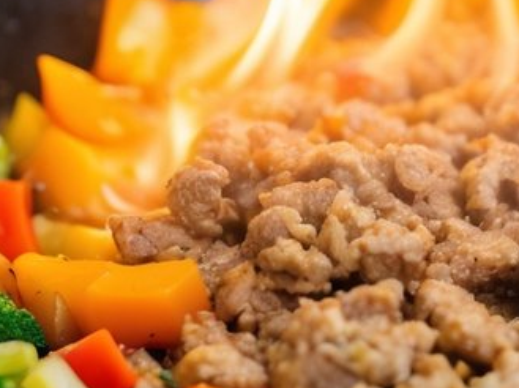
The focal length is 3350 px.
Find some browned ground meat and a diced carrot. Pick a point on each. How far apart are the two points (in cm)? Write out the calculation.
Browned ground meat: at (505, 240), depth ≈ 68.4 cm
Diced carrot: at (114, 295), depth ≈ 68.2 cm
Gap in the image plane ≈ 8.1 cm
Depth gap = 68.4 - 68.2 = 0.2 cm
Total distance = √(gap in the image plane² + depth gap²) = √(8.1² + 0.2²) = 8.1 cm
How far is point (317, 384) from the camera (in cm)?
63.9
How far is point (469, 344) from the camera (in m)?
0.65
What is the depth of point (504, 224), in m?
0.70
